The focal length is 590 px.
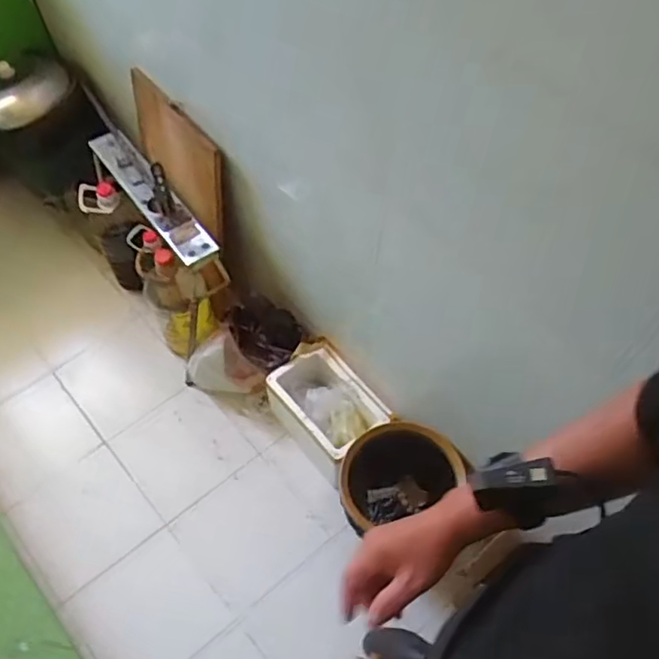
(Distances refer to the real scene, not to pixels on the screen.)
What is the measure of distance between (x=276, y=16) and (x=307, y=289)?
0.62 m

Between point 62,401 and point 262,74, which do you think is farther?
point 62,401

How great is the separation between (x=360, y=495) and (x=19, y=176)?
1.49 metres

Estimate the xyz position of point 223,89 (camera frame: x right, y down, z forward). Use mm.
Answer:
(-206, -455, 1213)

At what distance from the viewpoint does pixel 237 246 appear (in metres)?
1.52

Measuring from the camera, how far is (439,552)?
0.51 m

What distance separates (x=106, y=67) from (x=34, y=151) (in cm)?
45.2

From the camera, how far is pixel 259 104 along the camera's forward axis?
114.5 cm

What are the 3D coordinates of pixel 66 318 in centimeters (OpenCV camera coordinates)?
(-83.5, -2.4, 187.8)

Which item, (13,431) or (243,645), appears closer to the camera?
(243,645)

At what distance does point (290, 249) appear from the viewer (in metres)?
1.44

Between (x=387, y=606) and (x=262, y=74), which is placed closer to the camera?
(x=387, y=606)

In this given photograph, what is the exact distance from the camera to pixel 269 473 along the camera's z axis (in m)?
1.48

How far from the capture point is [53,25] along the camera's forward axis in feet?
5.97

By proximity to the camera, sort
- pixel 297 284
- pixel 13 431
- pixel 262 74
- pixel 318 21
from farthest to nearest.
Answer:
pixel 13 431 > pixel 297 284 > pixel 262 74 > pixel 318 21

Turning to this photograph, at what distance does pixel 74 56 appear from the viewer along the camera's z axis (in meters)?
1.78

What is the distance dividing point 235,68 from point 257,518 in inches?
39.11

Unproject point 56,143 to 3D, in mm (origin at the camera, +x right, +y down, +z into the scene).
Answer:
(-816, -543, 1843)

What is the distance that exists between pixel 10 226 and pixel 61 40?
1.862ft

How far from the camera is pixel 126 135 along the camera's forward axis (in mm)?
1660

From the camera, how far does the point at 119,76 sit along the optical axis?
156.6 centimetres

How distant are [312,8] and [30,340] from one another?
4.723ft

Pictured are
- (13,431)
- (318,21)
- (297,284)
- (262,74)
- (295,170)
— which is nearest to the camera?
(318,21)
